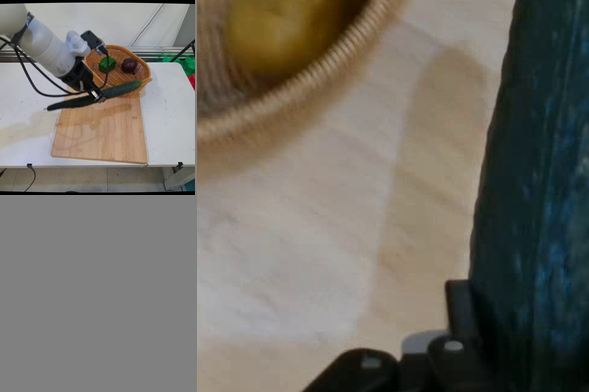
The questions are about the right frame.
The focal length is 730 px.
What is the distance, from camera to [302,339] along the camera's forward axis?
345 millimetres

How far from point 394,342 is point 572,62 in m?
0.214

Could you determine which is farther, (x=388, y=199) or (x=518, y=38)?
(x=388, y=199)

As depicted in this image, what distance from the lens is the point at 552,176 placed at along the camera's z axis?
0.159m

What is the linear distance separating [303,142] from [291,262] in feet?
0.204

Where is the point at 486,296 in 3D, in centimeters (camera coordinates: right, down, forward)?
(2.1, 2.3, 16.8)

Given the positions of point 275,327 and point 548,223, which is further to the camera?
point 275,327

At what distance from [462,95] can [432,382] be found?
0.868 ft

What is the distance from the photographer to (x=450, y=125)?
376 millimetres

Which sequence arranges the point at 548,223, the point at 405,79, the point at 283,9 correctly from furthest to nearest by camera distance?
the point at 405,79 → the point at 283,9 → the point at 548,223

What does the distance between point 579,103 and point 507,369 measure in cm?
6.0

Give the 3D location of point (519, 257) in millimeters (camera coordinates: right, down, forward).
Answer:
(28, 14, 161)

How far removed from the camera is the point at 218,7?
15.45 inches

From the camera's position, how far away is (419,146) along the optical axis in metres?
0.373

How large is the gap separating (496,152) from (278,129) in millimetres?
223

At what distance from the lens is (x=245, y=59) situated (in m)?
0.350

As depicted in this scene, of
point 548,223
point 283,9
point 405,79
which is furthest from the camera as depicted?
point 405,79

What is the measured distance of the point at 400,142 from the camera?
14.68 inches

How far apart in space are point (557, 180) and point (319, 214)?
0.217 meters

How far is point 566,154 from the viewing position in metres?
0.158

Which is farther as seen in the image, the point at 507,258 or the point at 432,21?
the point at 432,21

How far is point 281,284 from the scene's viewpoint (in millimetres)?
353

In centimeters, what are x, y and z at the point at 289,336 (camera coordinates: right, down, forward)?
(-4.8, 6.6, 34.6)
